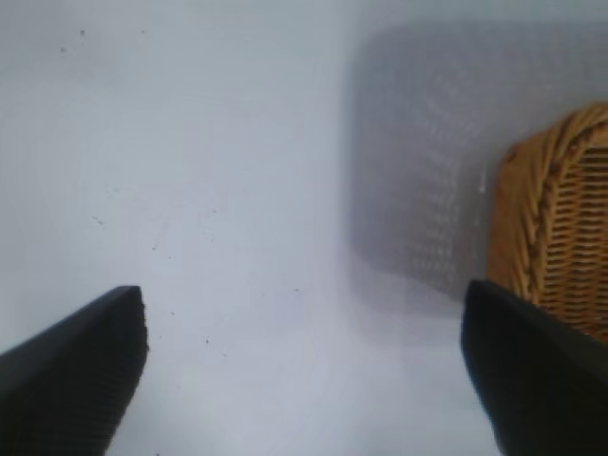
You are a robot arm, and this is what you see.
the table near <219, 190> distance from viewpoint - 272 mm
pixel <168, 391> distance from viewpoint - 296 mm
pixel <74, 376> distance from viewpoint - 89 mm
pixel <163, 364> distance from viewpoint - 292 mm
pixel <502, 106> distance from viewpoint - 280 mm
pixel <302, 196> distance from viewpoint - 279 mm
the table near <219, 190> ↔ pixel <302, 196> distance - 46 mm
